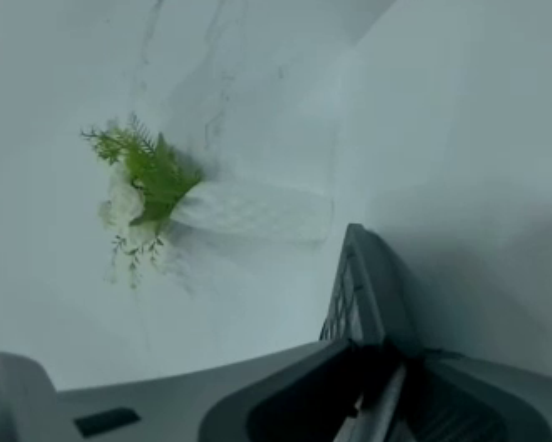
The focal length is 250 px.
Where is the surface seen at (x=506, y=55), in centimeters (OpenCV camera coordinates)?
(8.7, -7.2, 6.3)

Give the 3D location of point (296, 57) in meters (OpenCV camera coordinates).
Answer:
(0.015, -0.247, 0.354)

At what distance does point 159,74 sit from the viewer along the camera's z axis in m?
0.37

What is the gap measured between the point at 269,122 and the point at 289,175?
0.09 m

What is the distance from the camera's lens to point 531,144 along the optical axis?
52 millimetres

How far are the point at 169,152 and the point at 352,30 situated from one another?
32.4cm

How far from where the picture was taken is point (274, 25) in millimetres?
341

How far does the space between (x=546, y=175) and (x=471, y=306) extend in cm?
5.9

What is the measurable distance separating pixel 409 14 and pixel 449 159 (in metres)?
0.17

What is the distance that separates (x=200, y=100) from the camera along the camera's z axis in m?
0.38

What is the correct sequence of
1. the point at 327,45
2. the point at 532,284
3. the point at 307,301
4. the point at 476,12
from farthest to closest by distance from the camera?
1. the point at 307,301
2. the point at 327,45
3. the point at 476,12
4. the point at 532,284

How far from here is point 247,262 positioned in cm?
46.1

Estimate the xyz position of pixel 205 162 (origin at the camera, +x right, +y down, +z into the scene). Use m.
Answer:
(-0.110, -0.088, 0.405)

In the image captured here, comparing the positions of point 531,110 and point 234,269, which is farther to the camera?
point 234,269

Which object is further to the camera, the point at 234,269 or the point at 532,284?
the point at 234,269

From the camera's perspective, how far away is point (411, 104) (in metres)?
0.15

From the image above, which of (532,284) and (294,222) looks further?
(294,222)

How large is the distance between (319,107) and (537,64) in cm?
35.0

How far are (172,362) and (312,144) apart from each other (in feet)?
1.75

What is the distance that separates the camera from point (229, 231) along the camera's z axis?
346 millimetres

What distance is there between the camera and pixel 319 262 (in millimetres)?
398

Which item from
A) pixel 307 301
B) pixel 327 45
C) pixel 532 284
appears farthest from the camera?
pixel 307 301

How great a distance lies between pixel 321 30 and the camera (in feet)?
1.11
